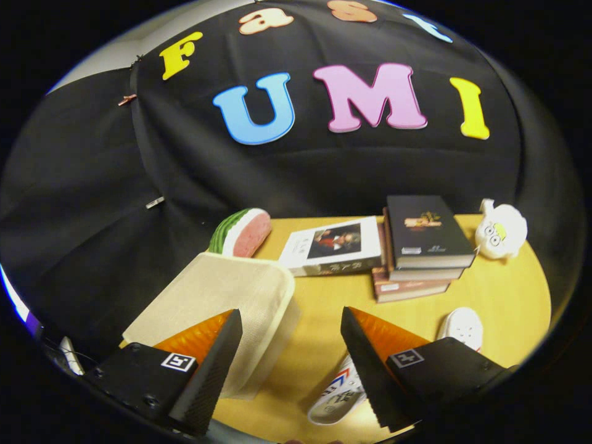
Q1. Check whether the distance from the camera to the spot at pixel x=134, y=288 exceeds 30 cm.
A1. yes

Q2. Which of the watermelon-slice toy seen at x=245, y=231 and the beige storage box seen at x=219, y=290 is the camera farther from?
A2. watermelon-slice toy

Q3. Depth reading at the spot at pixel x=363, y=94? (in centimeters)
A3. 55.3

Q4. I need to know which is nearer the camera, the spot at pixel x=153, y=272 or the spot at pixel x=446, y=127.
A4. spot at pixel x=446, y=127

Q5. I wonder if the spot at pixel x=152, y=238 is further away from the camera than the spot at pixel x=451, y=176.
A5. yes

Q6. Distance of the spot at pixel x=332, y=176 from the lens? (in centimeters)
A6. 76.9

